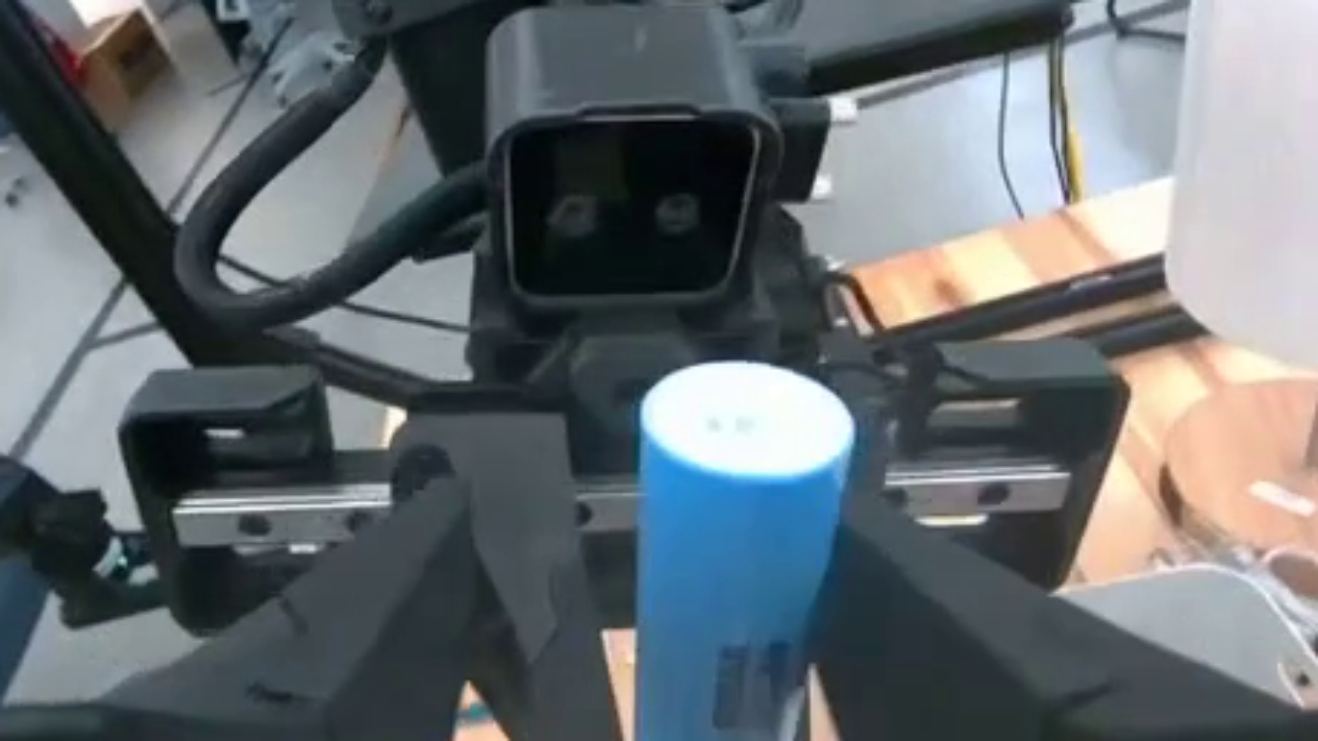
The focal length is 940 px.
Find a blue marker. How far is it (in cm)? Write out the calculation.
Pixel: (745, 425)
Edges: (637, 615), (807, 619)
Size in the image = sqrt((807 - 637)^2 + (619 - 615)^2) = 170 px
Physical size: about 1.5 cm
Distance = focal length * physical size / size in the image = 940 * 1.5 / 170 = 8.3 cm
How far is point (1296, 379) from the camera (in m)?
0.557
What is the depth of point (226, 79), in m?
5.037
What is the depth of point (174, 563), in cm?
17.5
